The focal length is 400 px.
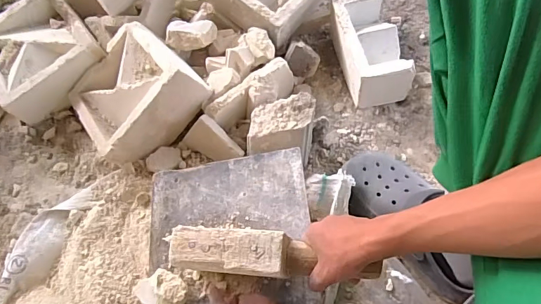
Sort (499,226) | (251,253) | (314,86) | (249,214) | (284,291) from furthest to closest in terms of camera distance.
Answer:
(314,86) → (249,214) → (284,291) → (251,253) → (499,226)

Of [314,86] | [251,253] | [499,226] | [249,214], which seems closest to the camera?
[499,226]

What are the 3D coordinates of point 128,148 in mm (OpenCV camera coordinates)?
(-239, -6, 685)

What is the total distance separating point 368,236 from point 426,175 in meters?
0.335

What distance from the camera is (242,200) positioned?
0.624 m

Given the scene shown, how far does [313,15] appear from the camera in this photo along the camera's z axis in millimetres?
840

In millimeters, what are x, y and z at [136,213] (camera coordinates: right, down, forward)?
(-220, 101, 670)

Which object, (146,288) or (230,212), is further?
(230,212)

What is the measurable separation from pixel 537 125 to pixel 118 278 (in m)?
0.559

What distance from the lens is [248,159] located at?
2.139ft

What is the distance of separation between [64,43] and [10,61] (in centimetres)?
11.1

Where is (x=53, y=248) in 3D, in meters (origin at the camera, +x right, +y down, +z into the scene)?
(-0.348, 0.154, 0.654)

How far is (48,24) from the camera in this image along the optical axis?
0.823 m

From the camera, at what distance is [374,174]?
0.631m

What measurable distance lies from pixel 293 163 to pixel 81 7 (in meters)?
0.576

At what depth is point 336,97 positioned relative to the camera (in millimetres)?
796

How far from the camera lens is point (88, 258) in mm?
623

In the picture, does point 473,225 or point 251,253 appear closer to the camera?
point 473,225

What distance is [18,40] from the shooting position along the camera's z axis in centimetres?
77.2

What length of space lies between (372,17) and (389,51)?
0.109 meters

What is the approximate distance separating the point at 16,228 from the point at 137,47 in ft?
1.197

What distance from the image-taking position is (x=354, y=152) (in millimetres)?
730

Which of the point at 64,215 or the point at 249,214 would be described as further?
the point at 64,215
